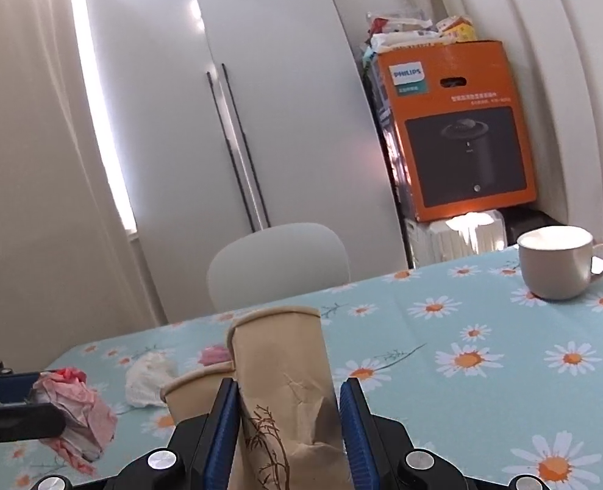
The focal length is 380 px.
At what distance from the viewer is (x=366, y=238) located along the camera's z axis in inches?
54.88

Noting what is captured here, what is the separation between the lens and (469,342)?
349mm

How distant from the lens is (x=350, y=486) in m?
0.101

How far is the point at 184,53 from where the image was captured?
4.215 feet

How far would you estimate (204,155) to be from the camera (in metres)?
1.355

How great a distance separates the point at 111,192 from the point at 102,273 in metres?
0.435

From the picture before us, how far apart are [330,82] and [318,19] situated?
0.267 meters

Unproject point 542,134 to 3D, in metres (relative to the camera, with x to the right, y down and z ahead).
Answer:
(0.791, -0.392, 1.021)

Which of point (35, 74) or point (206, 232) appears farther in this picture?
point (206, 232)

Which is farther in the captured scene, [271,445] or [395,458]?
[271,445]

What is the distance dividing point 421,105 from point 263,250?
2.076ft

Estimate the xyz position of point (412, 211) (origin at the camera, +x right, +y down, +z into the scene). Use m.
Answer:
(0.352, -0.111, 1.163)

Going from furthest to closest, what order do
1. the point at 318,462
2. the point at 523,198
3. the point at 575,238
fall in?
the point at 523,198
the point at 575,238
the point at 318,462

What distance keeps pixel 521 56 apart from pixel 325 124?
2.439 feet

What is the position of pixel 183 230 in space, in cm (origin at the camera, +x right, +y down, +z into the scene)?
(-45.5, -6.3, 141.6)

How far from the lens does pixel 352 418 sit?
0.096 m

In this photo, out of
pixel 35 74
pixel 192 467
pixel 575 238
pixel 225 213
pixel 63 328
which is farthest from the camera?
pixel 225 213

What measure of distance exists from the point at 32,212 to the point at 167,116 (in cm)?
76.5

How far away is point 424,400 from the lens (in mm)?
282

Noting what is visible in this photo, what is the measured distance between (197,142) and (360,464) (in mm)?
1403

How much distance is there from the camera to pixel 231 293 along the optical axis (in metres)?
1.042

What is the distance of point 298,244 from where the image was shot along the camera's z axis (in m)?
1.029

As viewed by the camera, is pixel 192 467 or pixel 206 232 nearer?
pixel 192 467
